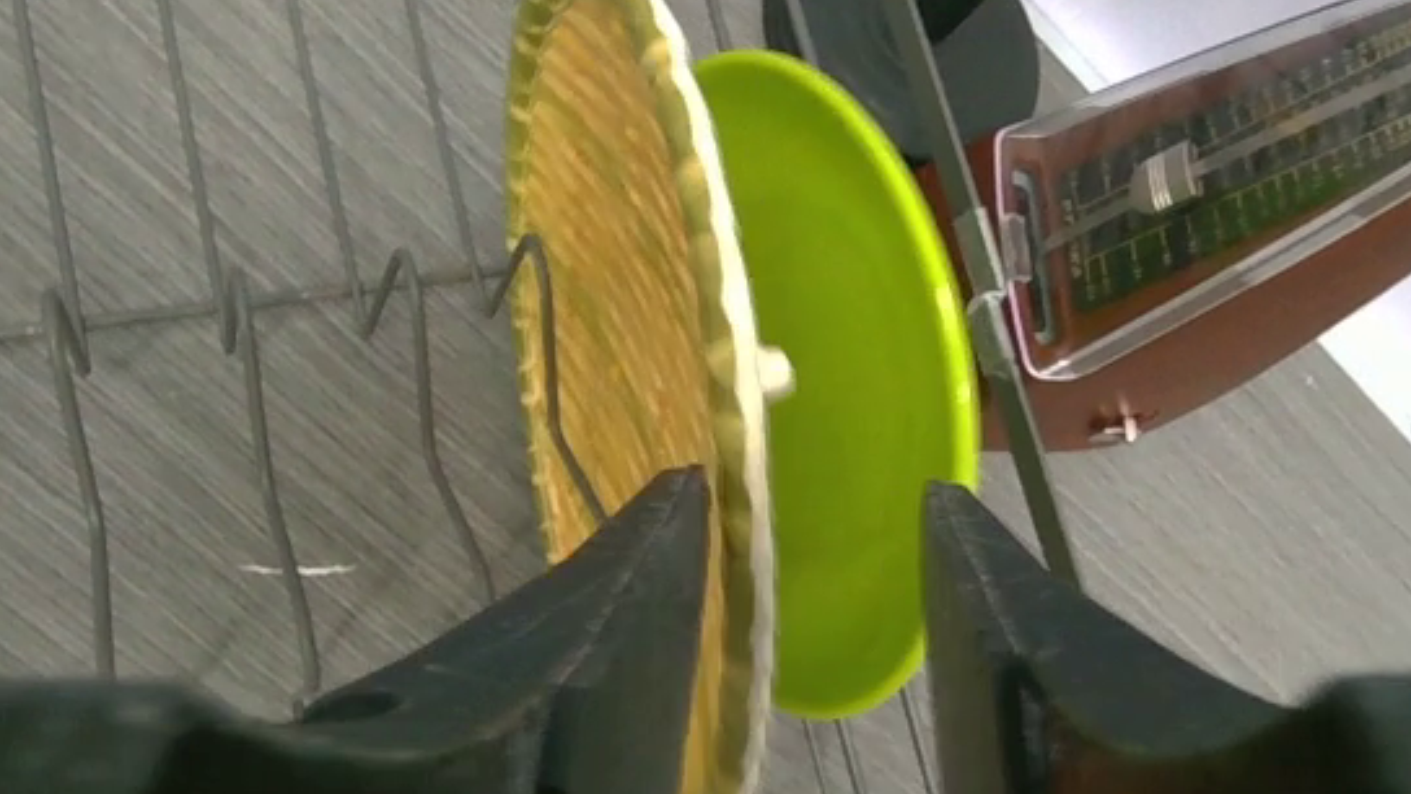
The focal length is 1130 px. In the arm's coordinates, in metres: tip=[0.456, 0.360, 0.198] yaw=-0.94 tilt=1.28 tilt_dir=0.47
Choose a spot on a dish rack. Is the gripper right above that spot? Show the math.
Dish rack: pixel (16, 382)
Going straight down, the gripper lands at: (517, 646)
Gap right in the picture: about -0.123 m
Gap up in the picture: about 0.053 m
Picture right, in the arm's axes = (cos(yaw), sin(yaw)) = (cos(-0.94), sin(-0.94)) = (0.590, -0.808)
Picture up, in the arm's axes = (-sin(yaw), cos(yaw)) = (0.808, 0.590)
Move = gap right * picture right + gap up * picture up = -0.123 * (0.590, -0.808) + 0.053 * (0.808, 0.590) = (-0.030, 0.131) m
New position = tip + move = (0.456, 0.360) + (-0.030, 0.131) = (0.426, 0.491) m
Distance to move = sqrt((-0.030)^2 + 0.131^2) = 0.134 m
Lined up (within 0.02 m)? 0.134 >= 0.02, so no
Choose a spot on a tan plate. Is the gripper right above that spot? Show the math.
Tan plate: pixel (618, 195)
Going straight down, the gripper lands at: (517, 646)
Gap right in the picture: about -0.015 m (measured parallel to the ground, though from here the point appears right of the landing spot)
Gap up in the picture: about 0.068 m
Picture right, in the arm's axes = (cos(yaw), sin(yaw)) = (cos(-0.94), sin(-0.94)) = (0.590, -0.808)
Picture up, in the arm's axes = (-sin(yaw), cos(yaw)) = (0.808, 0.590)
Move = gap right * picture right + gap up * picture up = -0.015 * (0.590, -0.808) + 0.068 * (0.808, 0.590) = (0.046, 0.052) m
New position = tip + move = (0.456, 0.360) + (0.046, 0.052) = (0.502, 0.412) m
Distance to move = sqrt(0.046^2 + 0.052^2) = 0.069 m
Lined up (within 0.02 m)? 0.069 >= 0.02, so no
